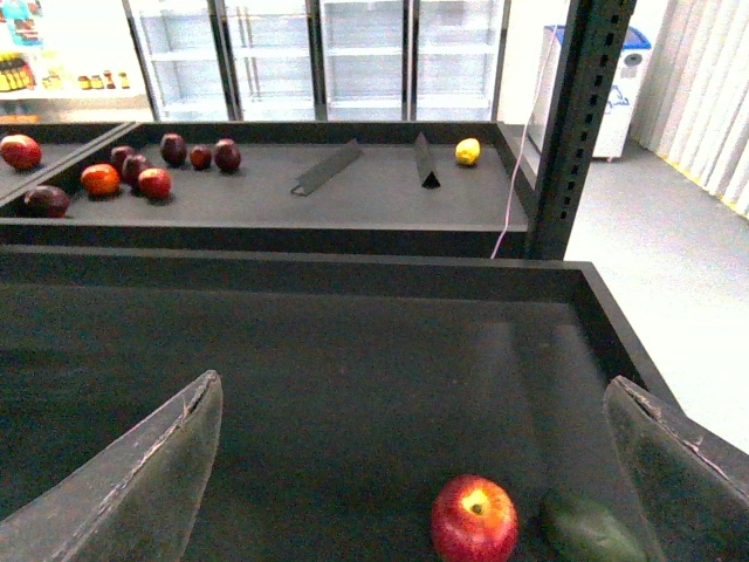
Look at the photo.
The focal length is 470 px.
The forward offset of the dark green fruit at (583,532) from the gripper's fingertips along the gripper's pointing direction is 172 mm.
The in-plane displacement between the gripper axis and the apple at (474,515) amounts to 83 mm right and 327 mm down.
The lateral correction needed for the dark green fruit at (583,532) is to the right.
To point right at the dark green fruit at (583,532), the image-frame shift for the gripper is down.
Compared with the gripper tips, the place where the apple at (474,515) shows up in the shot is lower.
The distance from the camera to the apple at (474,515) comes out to 427 mm.
